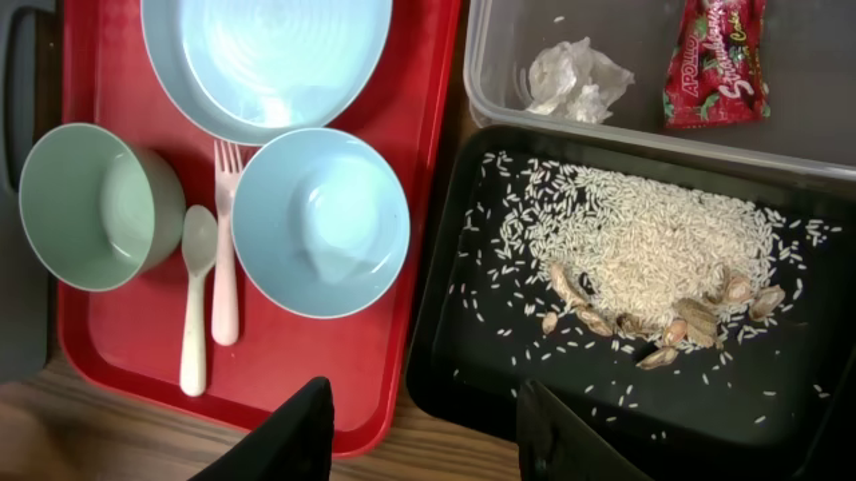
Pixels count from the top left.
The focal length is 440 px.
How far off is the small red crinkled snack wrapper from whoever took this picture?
Approximately 24.5 centimeters.

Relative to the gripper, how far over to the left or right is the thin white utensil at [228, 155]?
Left by 14.7 centimeters.

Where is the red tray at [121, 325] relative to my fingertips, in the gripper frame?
Left by 26.1 centimeters, down by 14.9 centimeters, forward by 23.1 centimeters.

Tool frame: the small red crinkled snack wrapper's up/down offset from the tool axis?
Up by 4.5 centimeters.

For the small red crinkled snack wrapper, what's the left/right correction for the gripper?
Right by 16.5 centimeters.

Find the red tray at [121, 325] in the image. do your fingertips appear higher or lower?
Lower.

